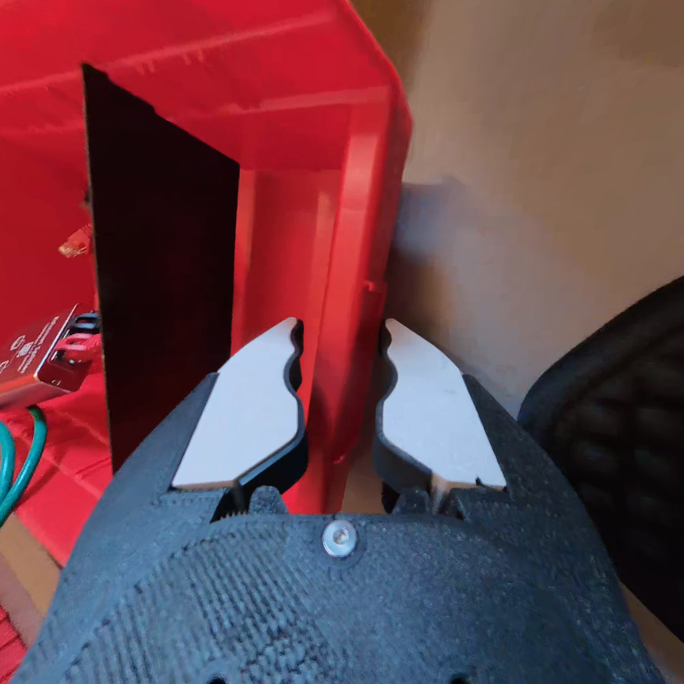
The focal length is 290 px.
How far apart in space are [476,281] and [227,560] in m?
0.135

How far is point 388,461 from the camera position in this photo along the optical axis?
0.235 feet

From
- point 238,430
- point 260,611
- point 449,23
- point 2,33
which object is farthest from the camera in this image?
point 449,23

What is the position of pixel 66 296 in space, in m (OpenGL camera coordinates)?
(-0.233, 0.038, -0.243)

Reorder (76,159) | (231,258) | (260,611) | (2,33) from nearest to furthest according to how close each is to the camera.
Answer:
(260,611) < (2,33) < (231,258) < (76,159)

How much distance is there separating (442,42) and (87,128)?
0.481ft

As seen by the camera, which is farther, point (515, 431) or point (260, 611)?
point (515, 431)

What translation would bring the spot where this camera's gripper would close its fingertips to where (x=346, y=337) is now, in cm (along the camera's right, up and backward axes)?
(0.2, -0.7, 3.5)

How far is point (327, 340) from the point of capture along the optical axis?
0.113m

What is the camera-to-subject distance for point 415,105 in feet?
0.436

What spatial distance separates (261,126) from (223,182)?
0.167 feet

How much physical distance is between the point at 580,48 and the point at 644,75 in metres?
0.024

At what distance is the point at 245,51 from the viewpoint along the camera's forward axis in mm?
85

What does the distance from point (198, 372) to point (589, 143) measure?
0.715 feet

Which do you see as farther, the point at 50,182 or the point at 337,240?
the point at 50,182

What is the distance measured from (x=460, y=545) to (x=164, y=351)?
0.158m

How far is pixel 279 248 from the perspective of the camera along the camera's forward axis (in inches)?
6.73

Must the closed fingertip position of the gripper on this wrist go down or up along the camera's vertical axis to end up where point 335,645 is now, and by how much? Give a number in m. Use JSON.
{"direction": "down", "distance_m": 0.050}

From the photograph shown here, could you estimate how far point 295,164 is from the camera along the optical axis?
151 millimetres

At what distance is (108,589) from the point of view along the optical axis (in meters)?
0.047

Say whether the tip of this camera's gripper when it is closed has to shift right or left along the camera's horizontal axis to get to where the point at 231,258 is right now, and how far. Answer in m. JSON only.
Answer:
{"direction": "left", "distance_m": 0.069}

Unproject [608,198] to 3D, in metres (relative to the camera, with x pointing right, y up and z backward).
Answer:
(0.102, 0.055, -0.110)

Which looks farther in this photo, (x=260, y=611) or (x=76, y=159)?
(x=76, y=159)

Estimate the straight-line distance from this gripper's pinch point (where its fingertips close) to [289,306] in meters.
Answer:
0.045

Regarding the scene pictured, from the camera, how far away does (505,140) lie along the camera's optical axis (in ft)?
0.396

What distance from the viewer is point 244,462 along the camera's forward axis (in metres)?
0.066

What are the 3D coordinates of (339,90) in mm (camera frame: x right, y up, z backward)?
(-1, 81, -93)
